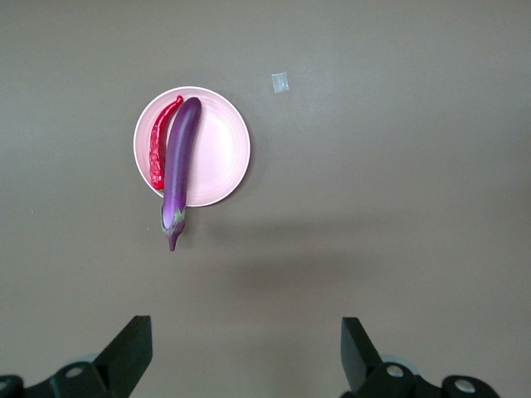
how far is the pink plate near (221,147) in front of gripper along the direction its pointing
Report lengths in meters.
roughly 0.397 meters
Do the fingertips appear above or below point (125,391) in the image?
above
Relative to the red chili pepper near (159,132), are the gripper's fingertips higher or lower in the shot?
lower
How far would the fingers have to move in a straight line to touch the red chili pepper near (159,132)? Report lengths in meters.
roughly 0.446 meters
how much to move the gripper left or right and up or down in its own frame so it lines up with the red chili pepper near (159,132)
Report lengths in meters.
0.171 meters left; 0.147 meters up
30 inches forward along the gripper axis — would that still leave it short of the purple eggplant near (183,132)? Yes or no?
no
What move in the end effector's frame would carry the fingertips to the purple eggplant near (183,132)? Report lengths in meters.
0.125 meters left; 0.143 meters up; 0.362 meters forward
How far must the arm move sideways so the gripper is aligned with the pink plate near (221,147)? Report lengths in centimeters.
6.9 centimeters left
